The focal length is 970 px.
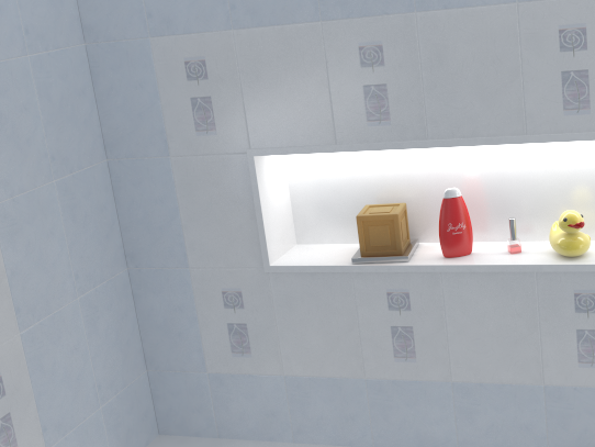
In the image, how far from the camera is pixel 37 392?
2.57 metres

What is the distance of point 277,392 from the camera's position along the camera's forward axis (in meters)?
2.88

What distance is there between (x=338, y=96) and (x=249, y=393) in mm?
955

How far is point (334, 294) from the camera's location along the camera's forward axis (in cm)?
271

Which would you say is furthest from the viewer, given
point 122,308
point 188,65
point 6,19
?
point 122,308

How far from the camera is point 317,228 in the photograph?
9.48 feet

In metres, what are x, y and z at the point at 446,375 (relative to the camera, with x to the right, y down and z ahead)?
(0.41, 0.42, 2.65)

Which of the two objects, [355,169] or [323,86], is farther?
[355,169]

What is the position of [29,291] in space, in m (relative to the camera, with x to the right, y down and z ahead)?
(-0.68, 0.17, 2.55)

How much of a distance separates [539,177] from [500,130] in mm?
263

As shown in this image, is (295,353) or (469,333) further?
(295,353)

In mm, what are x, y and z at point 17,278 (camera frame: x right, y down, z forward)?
(-704, 139, 2508)

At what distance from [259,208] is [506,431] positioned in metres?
0.92

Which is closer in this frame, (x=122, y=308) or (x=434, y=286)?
(x=434, y=286)

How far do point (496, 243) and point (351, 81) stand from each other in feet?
2.01

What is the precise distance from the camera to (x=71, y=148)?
2725mm

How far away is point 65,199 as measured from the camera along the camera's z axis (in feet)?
8.84

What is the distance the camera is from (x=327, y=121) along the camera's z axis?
257 cm

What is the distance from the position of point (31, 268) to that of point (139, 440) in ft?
2.39

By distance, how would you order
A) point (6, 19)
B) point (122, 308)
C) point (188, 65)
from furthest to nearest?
point (122, 308) > point (188, 65) > point (6, 19)

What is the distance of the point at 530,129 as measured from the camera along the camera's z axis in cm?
237

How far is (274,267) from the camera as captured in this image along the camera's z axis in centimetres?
275

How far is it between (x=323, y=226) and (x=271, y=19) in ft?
2.13
